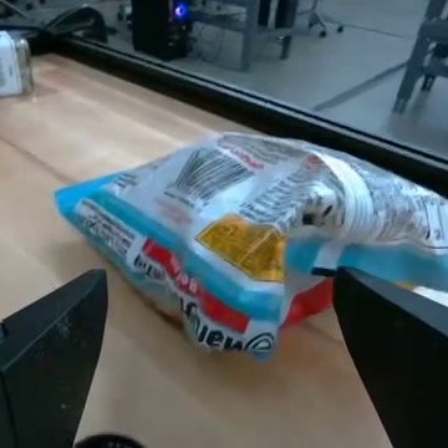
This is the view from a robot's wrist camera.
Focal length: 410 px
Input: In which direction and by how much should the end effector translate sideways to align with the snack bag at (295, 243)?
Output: It's 1.9 cm to the right.
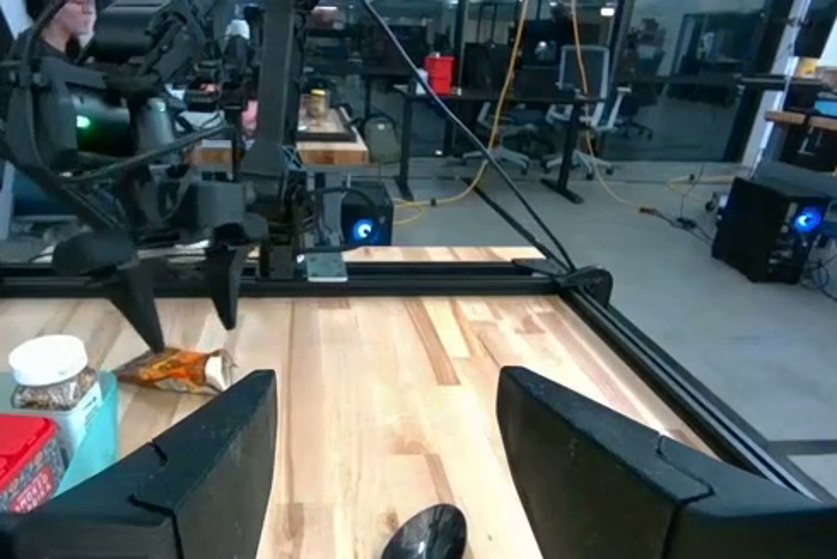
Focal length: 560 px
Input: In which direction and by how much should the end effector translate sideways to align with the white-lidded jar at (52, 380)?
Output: It's 20.2 cm to the left.
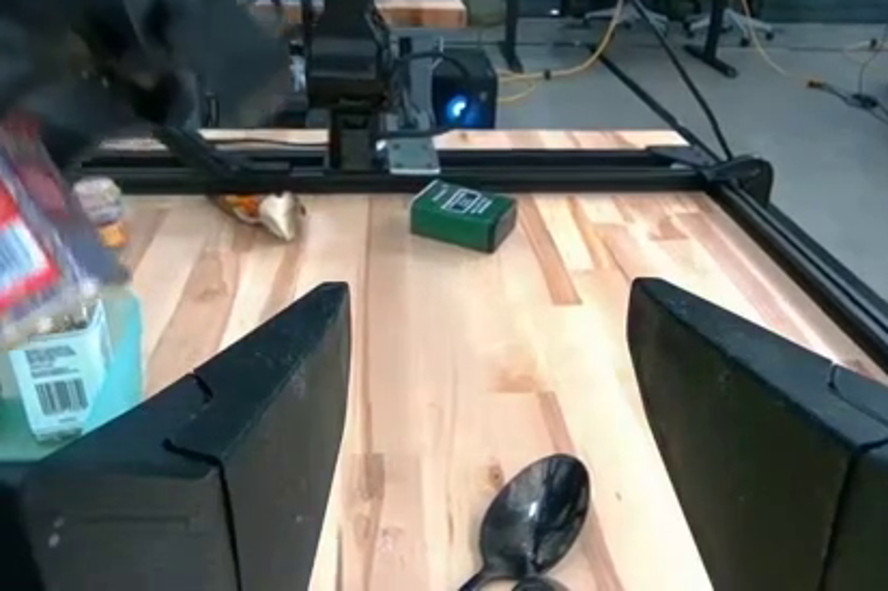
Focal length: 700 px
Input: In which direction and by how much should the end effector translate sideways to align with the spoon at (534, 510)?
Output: It's 3.6 cm to the right.
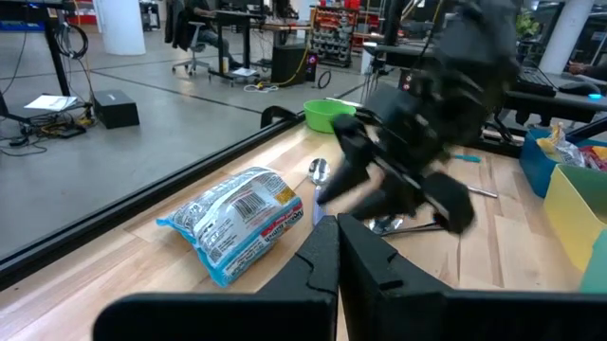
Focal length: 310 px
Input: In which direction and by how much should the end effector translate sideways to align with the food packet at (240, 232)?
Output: It's 7.3 cm to the left.
